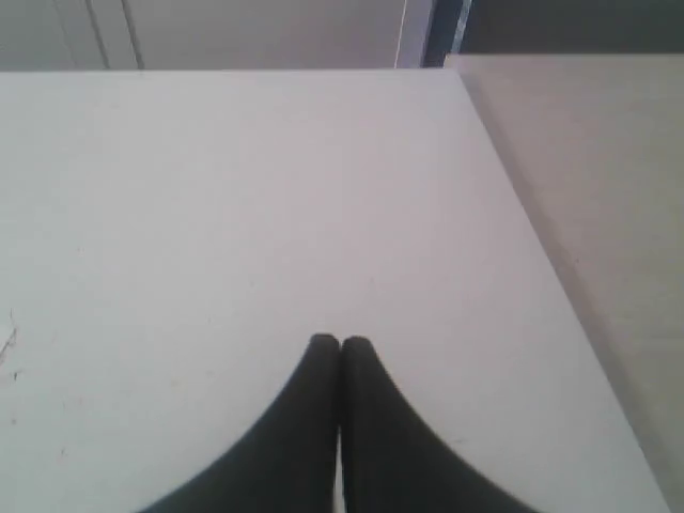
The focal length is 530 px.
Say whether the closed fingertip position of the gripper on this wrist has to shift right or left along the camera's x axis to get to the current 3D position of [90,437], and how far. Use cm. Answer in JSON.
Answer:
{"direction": "left", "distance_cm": 16.5}

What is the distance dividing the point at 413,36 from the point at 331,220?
0.46 meters

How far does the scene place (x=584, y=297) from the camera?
1.432 feet

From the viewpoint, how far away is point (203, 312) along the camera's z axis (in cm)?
41.1

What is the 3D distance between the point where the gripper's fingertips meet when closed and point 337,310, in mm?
296

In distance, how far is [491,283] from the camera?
43.7cm

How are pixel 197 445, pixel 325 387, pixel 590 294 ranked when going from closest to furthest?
pixel 325 387 < pixel 197 445 < pixel 590 294

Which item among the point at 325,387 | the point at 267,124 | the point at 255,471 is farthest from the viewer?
the point at 267,124

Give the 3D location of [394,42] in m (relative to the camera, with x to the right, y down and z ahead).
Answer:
(0.086, -0.308, 0.844)

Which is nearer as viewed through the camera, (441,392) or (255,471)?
(255,471)

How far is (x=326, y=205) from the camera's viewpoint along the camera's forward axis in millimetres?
490

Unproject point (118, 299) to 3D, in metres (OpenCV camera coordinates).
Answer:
(-0.174, 0.051, 0.415)

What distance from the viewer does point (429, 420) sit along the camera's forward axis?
77 mm

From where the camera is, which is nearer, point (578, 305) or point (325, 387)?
point (325, 387)

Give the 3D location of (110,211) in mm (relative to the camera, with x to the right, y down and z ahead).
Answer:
(-207, -22, 477)

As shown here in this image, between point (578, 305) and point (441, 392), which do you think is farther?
point (578, 305)

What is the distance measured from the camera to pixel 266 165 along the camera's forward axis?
0.52m

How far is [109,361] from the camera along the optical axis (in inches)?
15.03

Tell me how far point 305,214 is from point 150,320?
0.527 feet

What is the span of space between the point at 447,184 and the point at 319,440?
18.10 inches

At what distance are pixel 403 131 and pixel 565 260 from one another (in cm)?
21.2

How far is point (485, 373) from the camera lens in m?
0.38

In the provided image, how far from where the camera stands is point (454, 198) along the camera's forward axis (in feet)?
1.64

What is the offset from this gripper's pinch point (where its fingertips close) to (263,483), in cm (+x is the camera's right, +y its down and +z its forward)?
(-1.1, -0.5, -5.8)

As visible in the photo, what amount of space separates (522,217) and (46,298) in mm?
407

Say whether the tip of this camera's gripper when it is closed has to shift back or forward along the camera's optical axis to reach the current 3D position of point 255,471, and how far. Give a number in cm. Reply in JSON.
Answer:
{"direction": "back", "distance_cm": 5.5}

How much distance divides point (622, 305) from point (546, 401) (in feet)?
0.40
